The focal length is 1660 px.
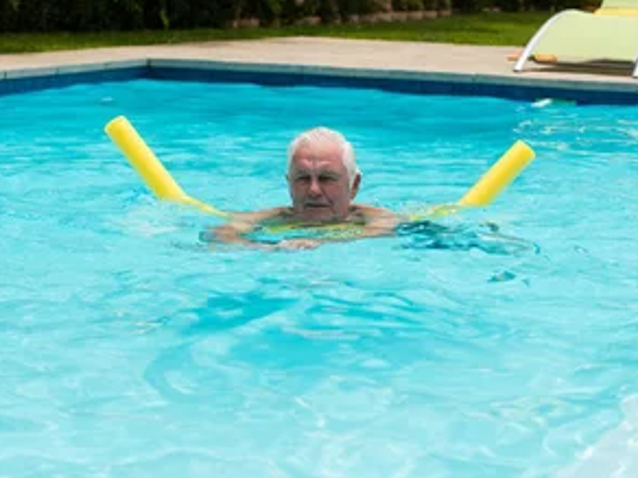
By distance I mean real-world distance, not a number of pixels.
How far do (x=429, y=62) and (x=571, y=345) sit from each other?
9.21m

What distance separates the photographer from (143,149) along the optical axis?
7.39 metres

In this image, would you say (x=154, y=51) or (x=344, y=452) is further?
(x=154, y=51)

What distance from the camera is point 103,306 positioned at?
6254mm

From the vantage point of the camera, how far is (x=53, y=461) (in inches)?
172

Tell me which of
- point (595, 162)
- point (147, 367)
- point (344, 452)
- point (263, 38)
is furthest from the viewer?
point (263, 38)

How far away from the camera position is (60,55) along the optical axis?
1446 centimetres

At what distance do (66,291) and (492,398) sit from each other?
2193 mm

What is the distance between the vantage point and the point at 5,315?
6.12 metres

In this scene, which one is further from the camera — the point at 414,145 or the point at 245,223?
the point at 414,145

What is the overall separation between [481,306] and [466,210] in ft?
5.18

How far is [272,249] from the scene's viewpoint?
22.0ft

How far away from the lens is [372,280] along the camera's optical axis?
6544 millimetres

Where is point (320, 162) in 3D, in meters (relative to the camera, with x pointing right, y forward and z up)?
(0.00, 6.41, 0.30)

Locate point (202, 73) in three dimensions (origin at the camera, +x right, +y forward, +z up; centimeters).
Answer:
(-103, 1466, 146)

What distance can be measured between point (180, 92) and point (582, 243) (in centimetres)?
683

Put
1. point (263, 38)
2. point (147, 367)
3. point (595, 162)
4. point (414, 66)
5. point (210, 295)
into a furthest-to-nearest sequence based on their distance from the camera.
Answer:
point (263, 38) > point (414, 66) > point (595, 162) > point (210, 295) > point (147, 367)

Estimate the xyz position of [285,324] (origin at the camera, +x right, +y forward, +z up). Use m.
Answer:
(-0.12, 5.95, -0.31)

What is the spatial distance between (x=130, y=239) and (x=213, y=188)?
2.04 m

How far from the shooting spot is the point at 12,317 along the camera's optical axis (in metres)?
6.08

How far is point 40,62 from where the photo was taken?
45.0 feet

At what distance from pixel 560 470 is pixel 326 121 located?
27.6 feet

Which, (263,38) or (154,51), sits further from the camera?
(263,38)
